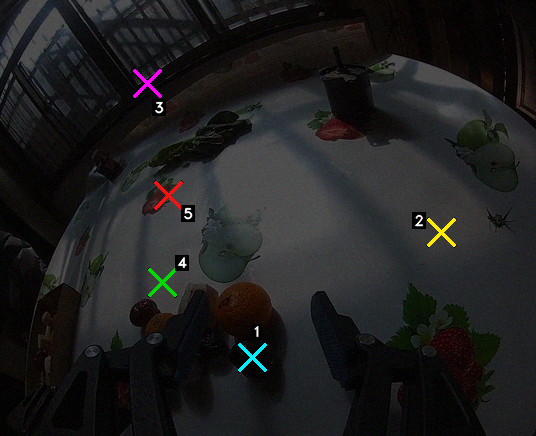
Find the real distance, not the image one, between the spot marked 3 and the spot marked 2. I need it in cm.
146.3
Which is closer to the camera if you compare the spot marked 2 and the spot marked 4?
spot marked 2
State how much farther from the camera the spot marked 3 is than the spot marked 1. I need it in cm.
90.5
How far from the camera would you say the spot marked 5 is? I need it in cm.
29.0
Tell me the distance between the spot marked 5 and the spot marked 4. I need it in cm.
14.1
